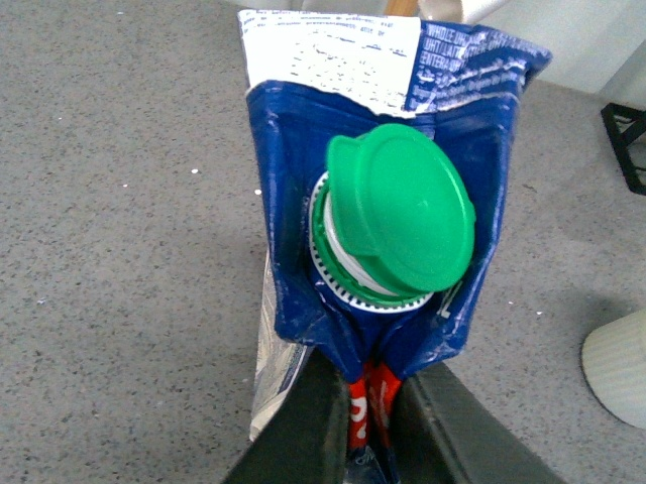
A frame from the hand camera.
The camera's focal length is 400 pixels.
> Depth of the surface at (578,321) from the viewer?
about 322 mm
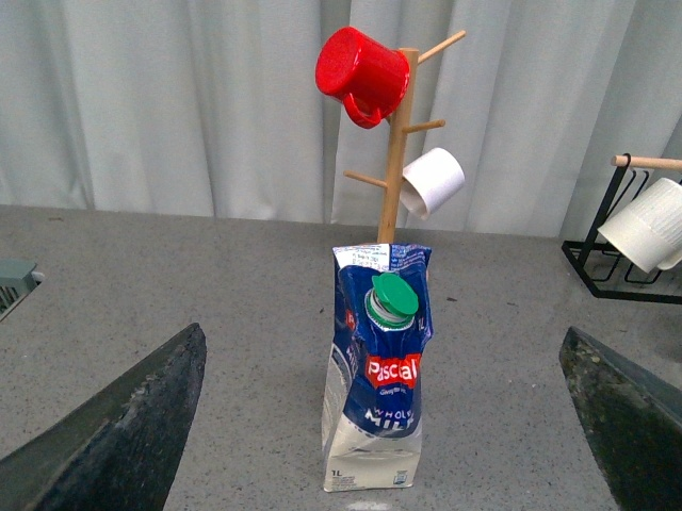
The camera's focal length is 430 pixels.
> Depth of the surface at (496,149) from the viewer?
about 644 mm
